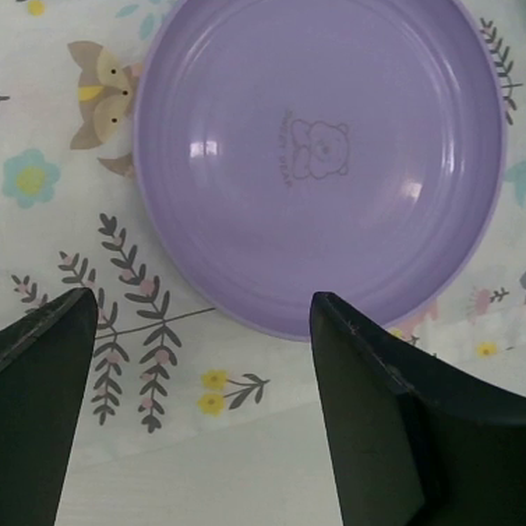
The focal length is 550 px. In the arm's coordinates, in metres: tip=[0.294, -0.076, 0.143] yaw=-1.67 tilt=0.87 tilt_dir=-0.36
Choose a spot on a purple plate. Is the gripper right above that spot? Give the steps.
Purple plate: pixel (320, 124)
Spot straight below the gripper: (136, 259)
Error right in the image ≈ 0.094 m
Error up in the image ≈ 0.069 m
Image right, in the arm's axes = (cos(yaw), sin(yaw)) = (cos(-1.67), sin(-1.67)) = (-0.099, -0.995)
Image up, in the arm's axes = (-sin(yaw), cos(yaw)) = (0.995, -0.099)
Move = error right × image right + error up × image up = 0.094 × (-0.099, -0.995) + 0.069 × (0.995, -0.099) = (0.059, -0.100) m
Target = tip + move = (0.294, -0.076) + (0.059, -0.100) = (0.353, -0.176) m
Distance to move = √(0.059² + (-0.100)²) = 0.116 m
Lined up (within 0.02 m)? 0.116 ≥ 0.02, so no
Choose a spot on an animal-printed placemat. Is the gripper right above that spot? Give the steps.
Animal-printed placemat: pixel (31, 14)
Spot straight below the gripper: (136, 259)
Error right in the image ≈ -0.048 m
Error up in the image ≈ 0.112 m
Image right, in the arm's axes = (cos(yaw), sin(yaw)) = (cos(-1.67), sin(-1.67)) = (-0.099, -0.995)
Image up, in the arm's axes = (-sin(yaw), cos(yaw)) = (0.995, -0.099)
Move = error right × image right + error up × image up = -0.048 × (-0.099, -0.995) + 0.112 × (0.995, -0.099) = (0.116, 0.037) m
Target = tip + move = (0.294, -0.076) + (0.116, 0.037) = (0.410, -0.039) m
Distance to move = √(0.116² + 0.037²) = 0.122 m
Lined up (within 0.02 m)? 0.122 ≥ 0.02, so no
